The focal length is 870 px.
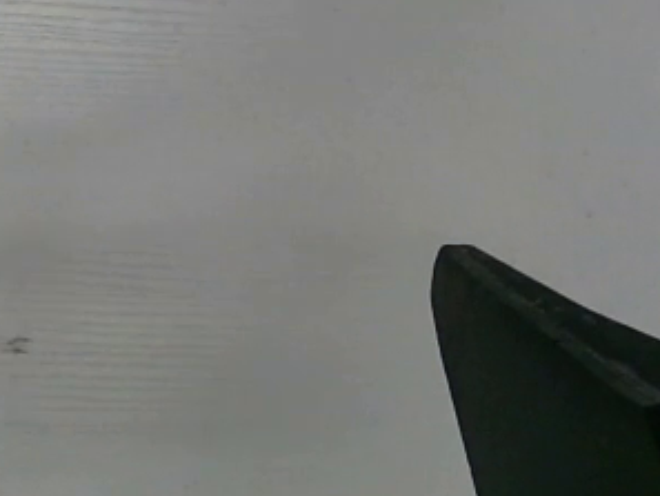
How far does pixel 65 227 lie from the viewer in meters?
0.30

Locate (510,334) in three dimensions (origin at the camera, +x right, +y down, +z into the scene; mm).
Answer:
(23, 11, 120)

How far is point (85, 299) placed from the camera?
0.31 m

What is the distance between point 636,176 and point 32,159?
24.2 centimetres

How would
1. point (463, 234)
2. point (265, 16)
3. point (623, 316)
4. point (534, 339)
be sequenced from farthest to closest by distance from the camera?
point (623, 316), point (463, 234), point (265, 16), point (534, 339)

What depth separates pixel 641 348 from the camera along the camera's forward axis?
4.03 inches

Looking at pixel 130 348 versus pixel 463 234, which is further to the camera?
pixel 463 234

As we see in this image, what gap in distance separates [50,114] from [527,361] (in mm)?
224

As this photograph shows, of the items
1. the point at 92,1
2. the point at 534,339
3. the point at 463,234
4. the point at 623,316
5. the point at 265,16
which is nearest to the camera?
the point at 534,339

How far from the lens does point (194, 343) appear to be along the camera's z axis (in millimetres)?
324

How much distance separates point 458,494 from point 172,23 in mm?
220

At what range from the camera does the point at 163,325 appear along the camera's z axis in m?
0.32

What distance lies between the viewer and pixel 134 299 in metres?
0.31

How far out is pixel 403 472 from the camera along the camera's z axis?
1.187 feet

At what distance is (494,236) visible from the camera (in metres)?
0.36

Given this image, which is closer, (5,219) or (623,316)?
(5,219)

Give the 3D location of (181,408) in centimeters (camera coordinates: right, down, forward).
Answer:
(-5.6, 5.9, 32.7)

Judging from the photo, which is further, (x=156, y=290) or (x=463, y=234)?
(x=463, y=234)

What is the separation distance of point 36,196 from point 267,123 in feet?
0.29

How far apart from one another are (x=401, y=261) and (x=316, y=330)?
42mm

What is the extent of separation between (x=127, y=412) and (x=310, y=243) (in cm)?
9.2

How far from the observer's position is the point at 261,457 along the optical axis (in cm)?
34.1

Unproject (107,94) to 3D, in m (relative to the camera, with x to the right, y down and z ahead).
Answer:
(-0.078, -0.054, 0.298)
